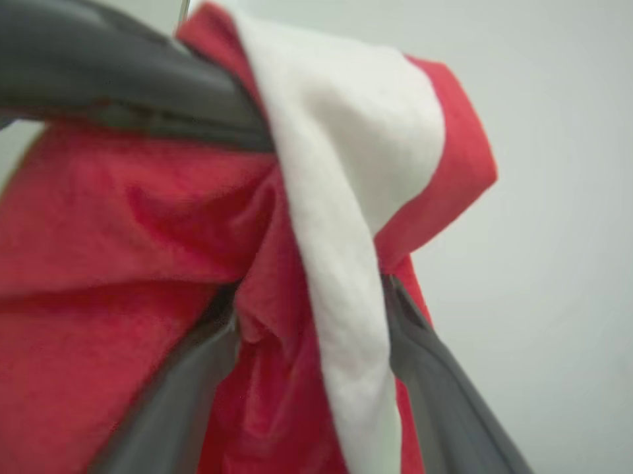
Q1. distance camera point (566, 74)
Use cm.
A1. 48.2 centimeters.

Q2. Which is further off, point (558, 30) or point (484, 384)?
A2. Point (484, 384).

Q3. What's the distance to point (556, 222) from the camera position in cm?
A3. 49.9 centimeters.

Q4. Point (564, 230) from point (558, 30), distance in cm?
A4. 30.0 centimeters.

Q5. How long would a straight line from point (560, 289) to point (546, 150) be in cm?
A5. 22.2 centimeters.

